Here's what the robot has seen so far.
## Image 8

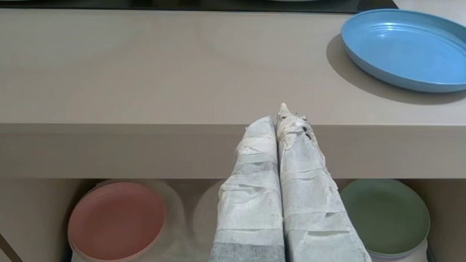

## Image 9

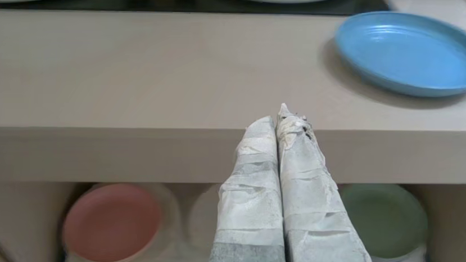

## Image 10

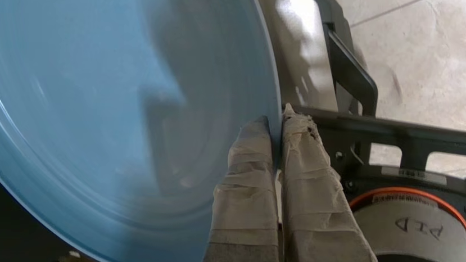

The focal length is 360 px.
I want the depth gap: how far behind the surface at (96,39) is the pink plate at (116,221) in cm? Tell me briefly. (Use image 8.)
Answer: Just about 25.8 centimeters.
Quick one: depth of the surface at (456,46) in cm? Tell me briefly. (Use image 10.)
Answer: Around 58.6 centimeters.
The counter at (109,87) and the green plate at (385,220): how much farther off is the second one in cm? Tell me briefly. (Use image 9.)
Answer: Roughly 31.8 centimeters farther from the camera.
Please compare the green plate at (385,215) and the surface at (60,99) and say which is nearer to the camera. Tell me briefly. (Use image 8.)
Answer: Going with the surface at (60,99).
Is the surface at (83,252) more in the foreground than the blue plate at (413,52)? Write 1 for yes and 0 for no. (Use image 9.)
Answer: 0
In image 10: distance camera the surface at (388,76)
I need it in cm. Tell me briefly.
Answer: About 65.4 centimeters from the camera.
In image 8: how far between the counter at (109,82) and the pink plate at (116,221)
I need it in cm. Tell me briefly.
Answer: Best guess: 42.2 centimeters.
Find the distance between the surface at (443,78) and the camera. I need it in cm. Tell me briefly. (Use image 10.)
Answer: 61.5 centimeters.
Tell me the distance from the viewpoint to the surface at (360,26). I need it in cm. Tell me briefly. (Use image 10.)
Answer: Approximately 63.6 centimeters.
